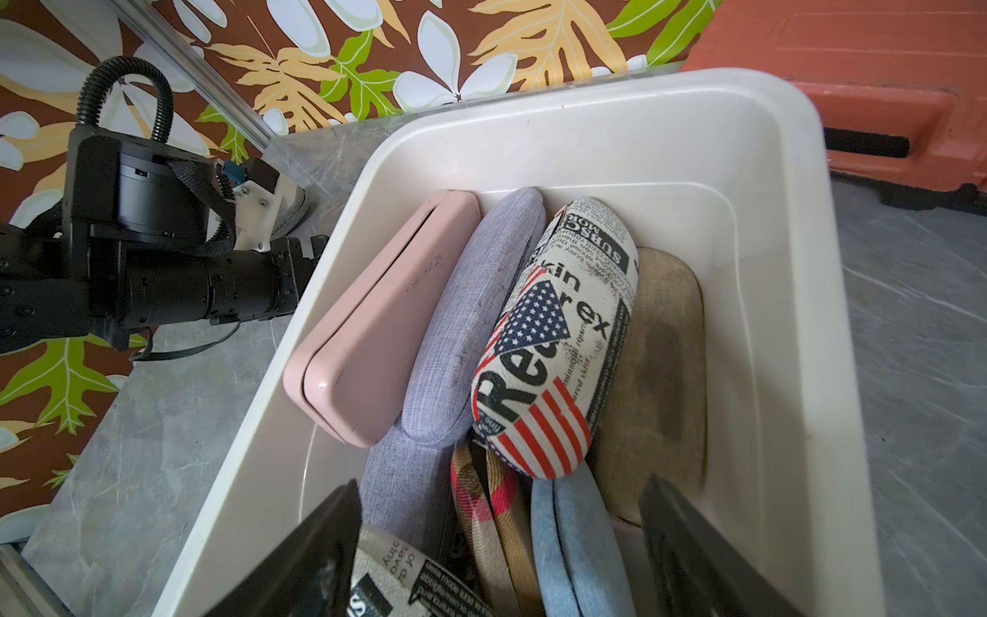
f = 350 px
the pink smooth case seen at (347, 371) lateral side relative to the gripper:
left
gripper approach offset of the pink smooth case seen at (347, 371):
6.9 cm
